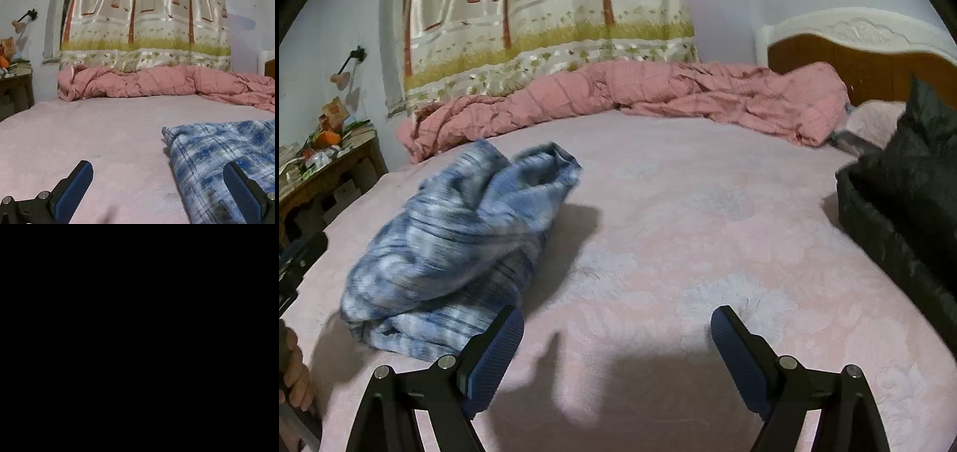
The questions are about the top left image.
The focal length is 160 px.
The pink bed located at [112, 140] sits 40.1 centimetres from the camera.
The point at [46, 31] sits 122.1 centimetres from the camera.
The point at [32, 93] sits 133.8 centimetres from the camera.
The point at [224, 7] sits 110.6 centimetres from the camera.
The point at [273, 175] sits 10.9 centimetres from the camera.
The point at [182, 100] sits 85.5 centimetres from the camera.
